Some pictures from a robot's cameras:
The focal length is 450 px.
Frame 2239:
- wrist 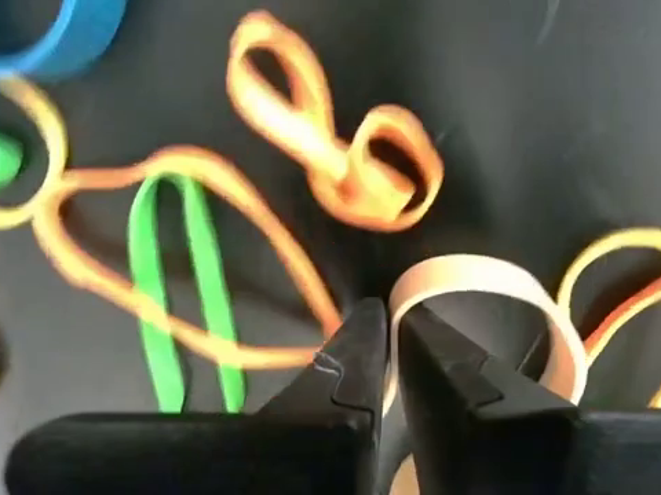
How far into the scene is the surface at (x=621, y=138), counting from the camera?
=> About 92 mm.
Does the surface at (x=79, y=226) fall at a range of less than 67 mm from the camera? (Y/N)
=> N.
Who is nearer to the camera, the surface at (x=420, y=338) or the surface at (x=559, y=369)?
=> The surface at (x=420, y=338).
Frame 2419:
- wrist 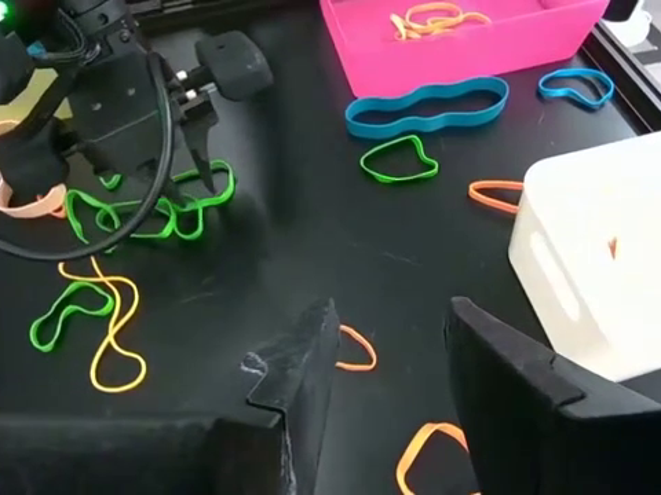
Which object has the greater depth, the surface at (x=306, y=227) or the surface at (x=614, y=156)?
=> The surface at (x=306, y=227).
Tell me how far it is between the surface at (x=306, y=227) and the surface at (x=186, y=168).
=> About 119 mm.
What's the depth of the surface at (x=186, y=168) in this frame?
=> About 393 mm.
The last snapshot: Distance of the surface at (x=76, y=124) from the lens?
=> About 280 mm.
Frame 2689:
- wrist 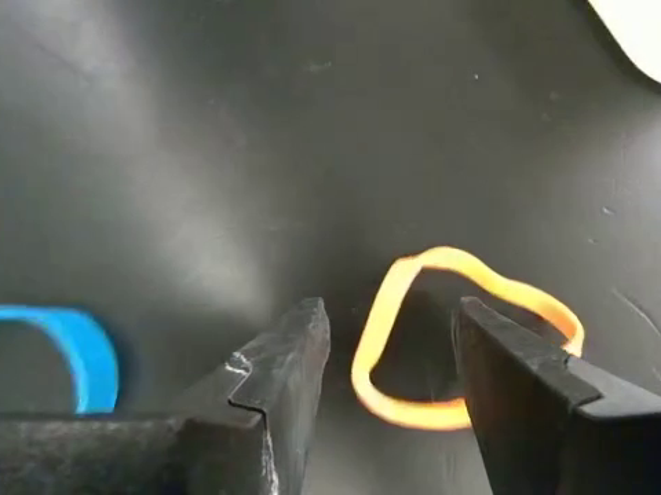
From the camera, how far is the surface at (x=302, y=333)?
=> About 82 mm.
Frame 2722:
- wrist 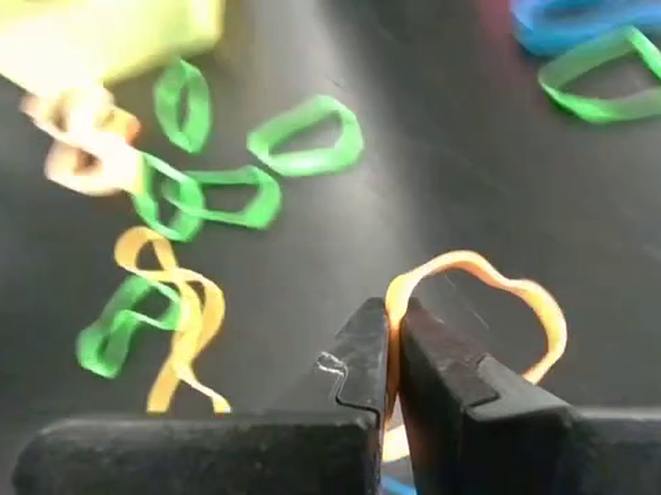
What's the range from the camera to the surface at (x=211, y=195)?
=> About 281 mm.
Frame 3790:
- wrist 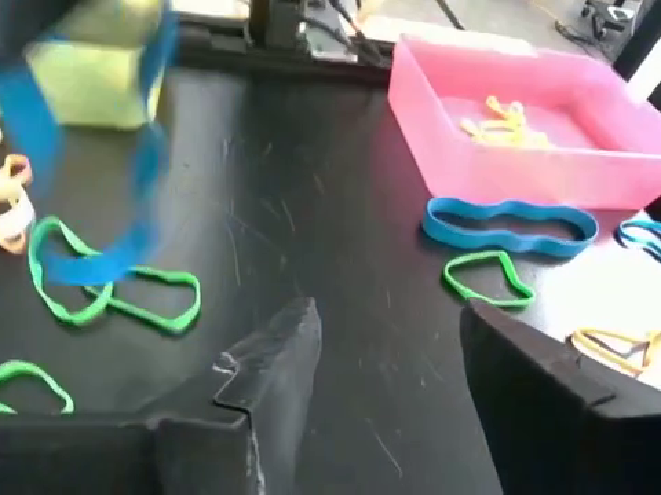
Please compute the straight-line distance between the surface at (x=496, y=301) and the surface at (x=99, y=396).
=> About 240 mm.
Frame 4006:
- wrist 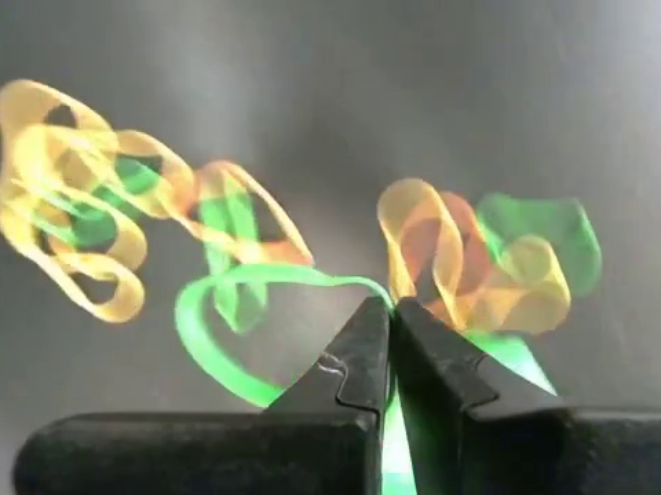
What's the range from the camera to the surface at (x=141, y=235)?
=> About 244 mm.
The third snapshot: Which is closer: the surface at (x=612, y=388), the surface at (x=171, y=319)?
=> The surface at (x=612, y=388).
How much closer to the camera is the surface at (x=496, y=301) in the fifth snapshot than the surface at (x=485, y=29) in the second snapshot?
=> 79 mm.
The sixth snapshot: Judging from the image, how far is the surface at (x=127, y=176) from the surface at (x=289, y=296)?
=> About 106 mm.
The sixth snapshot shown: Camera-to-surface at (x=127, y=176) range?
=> About 237 mm.
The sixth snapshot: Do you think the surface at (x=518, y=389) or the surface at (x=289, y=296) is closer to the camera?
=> The surface at (x=518, y=389).
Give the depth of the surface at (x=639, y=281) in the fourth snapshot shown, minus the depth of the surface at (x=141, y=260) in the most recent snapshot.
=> -64 mm.
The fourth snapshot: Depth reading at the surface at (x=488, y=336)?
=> About 193 mm.
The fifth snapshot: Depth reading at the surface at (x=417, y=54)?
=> About 445 mm.
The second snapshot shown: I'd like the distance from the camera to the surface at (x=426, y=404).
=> About 291 mm.
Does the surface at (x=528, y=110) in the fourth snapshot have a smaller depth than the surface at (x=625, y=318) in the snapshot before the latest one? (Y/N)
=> Y.
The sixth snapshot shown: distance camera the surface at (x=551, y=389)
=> About 273 mm.
